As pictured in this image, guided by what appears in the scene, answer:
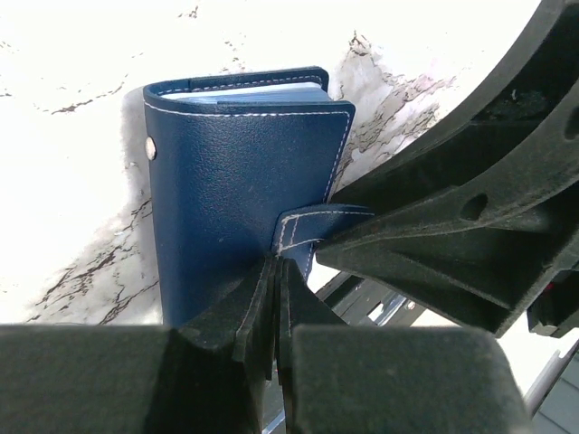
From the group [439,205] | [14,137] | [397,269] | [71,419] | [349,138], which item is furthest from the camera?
[349,138]

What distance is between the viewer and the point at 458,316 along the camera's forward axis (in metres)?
0.141

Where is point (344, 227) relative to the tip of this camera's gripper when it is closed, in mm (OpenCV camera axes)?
(30, -16, 10)

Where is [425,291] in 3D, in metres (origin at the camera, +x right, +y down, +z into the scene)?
(0.056, 0.029, 0.148)

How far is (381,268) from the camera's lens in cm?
15.2

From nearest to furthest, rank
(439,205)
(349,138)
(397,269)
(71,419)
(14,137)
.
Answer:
(71,419), (14,137), (439,205), (397,269), (349,138)

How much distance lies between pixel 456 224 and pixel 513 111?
0.142ft

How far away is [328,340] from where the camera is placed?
34mm

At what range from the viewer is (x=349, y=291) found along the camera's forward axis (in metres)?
0.244

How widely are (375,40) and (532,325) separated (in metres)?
0.131

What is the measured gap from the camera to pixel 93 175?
10.5 cm

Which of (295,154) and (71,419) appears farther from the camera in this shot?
(295,154)

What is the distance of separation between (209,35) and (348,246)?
92 millimetres

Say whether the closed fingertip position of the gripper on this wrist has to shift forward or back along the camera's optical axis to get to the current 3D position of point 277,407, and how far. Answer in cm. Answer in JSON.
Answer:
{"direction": "forward", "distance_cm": 9.7}

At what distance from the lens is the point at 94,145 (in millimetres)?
101

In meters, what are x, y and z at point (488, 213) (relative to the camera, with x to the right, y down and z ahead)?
(0.055, -0.002, 0.098)

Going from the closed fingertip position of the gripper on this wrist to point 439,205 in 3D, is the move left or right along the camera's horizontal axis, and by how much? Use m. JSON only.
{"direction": "right", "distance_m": 0.054}

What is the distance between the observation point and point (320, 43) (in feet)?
0.446

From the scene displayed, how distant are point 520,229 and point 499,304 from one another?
0.035 m

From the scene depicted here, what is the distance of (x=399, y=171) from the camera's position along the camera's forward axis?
0.147 m

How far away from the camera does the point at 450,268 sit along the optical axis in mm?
133

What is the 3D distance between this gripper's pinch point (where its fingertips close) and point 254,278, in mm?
33

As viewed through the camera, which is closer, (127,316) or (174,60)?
(174,60)

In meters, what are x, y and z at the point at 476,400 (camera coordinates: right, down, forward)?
(0.015, 0.015, 0.029)

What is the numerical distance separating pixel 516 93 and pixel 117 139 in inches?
4.88

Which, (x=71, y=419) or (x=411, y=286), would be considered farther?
(x=411, y=286)
